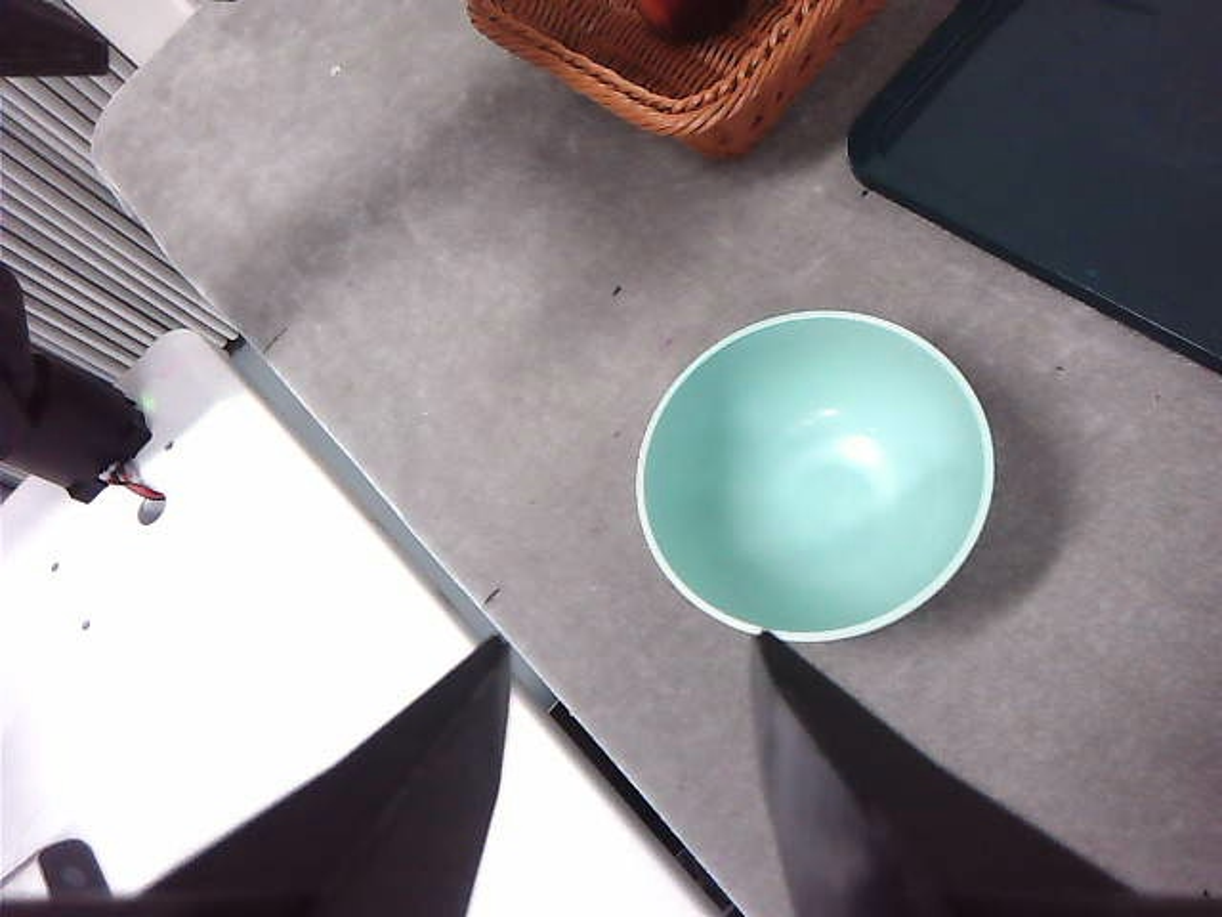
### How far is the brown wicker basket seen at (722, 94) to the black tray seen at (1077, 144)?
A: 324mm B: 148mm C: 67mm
B

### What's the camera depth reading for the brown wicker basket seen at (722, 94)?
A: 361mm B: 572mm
A

